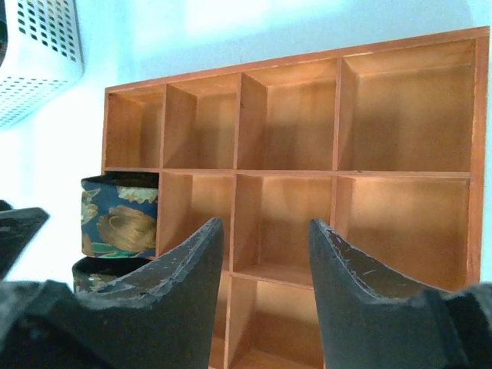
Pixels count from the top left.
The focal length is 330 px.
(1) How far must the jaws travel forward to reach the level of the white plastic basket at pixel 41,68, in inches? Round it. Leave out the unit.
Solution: 11
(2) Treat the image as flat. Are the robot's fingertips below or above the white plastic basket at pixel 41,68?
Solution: below
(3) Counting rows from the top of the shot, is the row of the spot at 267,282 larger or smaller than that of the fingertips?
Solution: larger
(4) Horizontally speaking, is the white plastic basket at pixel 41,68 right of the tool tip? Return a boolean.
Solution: false
